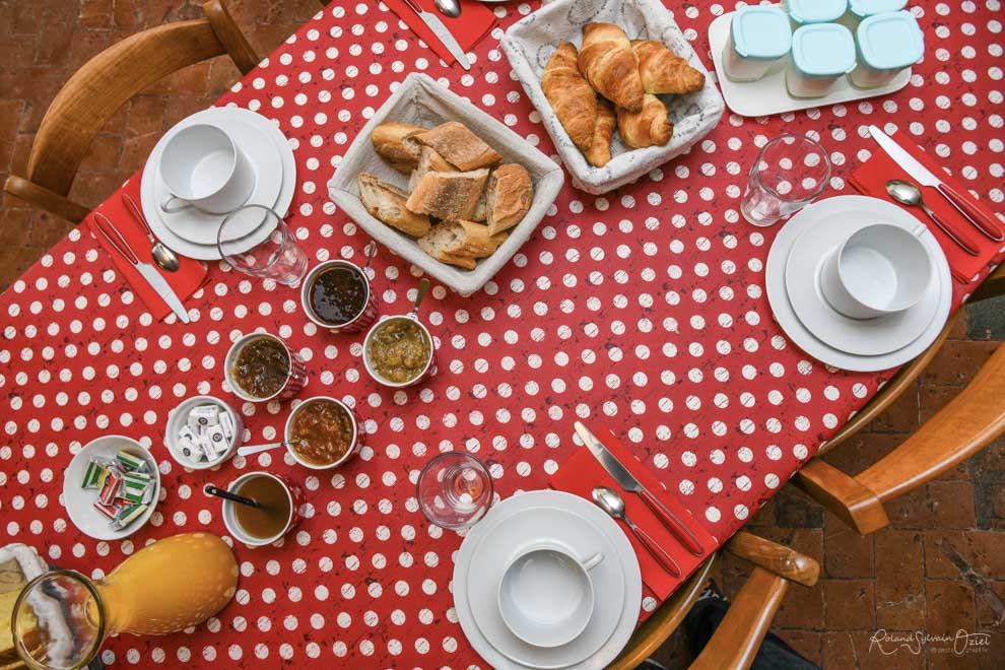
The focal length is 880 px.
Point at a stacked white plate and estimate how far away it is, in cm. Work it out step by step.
Location: (823, 318)
Endpoints: (783, 228), (923, 350)
Apparent size = sqrt((923 - 783)**2 + (350 - 228)**2) = 186 px
Actual size ~ 24.3 cm
Depth = focal length * actual size / apparent size = 880 * 24.3 / 186 = 115.0 cm
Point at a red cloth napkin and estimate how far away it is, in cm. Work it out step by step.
Location: (637, 511)
Endpoints: (580, 448), (691, 572)
Apparent size = sqrt((691 - 580)**2 + (572 - 448)**2) = 166 px
Actual size ~ 21.7 cm
Depth = focal length * actual size / apparent size = 880 * 21.7 / 166 = 115.0 cm
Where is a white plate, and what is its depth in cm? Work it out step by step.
Location: (776, 87)
Endpoints: (717, 71), (906, 85)
Apparent size = sqrt((906 - 717)**2 + (85 - 71)**2) = 190 px
Actual size ~ 26.2 cm
Depth = focal length * actual size / apparent size = 880 * 26.2 / 190 = 121.3 cm
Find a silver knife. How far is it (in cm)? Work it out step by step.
Location: (639, 490)
Endpoints: (574, 424), (704, 553)
Apparent size = sqrt((704 - 574)**2 + (553 - 424)**2) = 183 px
Actual size ~ 23.8 cm
Depth = focal length * actual size / apparent size = 880 * 23.8 / 183 = 114.4 cm
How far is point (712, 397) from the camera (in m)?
1.165
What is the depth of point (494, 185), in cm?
113.9
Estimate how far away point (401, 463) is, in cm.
118.7
